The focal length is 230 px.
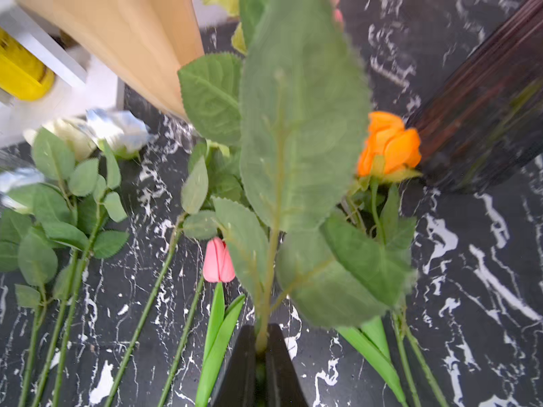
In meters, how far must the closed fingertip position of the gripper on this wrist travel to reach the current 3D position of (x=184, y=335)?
0.194

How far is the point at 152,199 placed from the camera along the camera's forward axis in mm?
308

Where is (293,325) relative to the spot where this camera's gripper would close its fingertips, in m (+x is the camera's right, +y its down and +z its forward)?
(0.022, 0.069, 0.147)

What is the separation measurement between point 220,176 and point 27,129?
367mm

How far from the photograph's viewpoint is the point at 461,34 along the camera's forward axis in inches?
12.36

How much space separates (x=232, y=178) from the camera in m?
0.272

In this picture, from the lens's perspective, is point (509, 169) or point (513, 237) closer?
point (509, 169)

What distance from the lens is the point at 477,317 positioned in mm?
222

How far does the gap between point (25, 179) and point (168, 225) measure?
189 mm

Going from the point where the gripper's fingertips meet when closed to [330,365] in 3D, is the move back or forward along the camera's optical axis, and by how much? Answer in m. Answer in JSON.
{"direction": "forward", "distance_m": 0.132}

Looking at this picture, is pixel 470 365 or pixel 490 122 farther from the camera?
pixel 470 365

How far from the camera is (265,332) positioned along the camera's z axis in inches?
3.20

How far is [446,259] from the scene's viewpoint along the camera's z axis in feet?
0.786

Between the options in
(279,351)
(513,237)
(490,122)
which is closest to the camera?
(279,351)

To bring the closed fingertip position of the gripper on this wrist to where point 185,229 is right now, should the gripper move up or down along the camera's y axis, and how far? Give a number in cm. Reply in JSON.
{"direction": "up", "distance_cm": 2.5}

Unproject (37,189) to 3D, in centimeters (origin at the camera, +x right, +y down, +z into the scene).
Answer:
(-30.5, -1.7, 28.1)

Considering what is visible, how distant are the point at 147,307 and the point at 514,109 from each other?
36.5 centimetres

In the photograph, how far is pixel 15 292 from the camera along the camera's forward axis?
29.7cm

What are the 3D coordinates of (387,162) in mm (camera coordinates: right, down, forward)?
(113, -37, 229)

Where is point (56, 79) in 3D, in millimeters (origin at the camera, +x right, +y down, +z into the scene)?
(-374, -202, 379)

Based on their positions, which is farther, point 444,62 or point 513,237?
point 444,62

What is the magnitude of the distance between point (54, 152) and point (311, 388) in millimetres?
405

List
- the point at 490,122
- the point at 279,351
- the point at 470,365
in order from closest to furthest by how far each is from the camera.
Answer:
the point at 279,351, the point at 490,122, the point at 470,365

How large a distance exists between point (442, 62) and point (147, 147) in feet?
1.372

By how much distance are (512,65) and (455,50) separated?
209 mm

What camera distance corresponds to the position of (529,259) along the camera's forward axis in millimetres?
230

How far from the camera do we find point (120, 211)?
280mm
